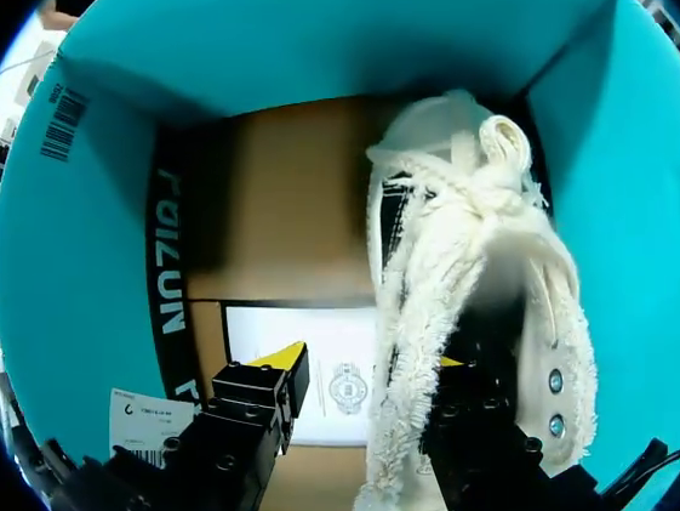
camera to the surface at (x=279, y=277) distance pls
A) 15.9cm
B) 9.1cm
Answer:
A
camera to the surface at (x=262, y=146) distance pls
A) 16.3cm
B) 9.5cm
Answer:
A
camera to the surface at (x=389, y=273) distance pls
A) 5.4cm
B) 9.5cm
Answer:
B
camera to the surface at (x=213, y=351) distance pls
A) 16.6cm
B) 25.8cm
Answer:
A
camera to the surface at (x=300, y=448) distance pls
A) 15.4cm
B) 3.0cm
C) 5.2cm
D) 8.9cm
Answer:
A
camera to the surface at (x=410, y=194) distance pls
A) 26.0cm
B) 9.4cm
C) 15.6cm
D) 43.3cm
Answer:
B
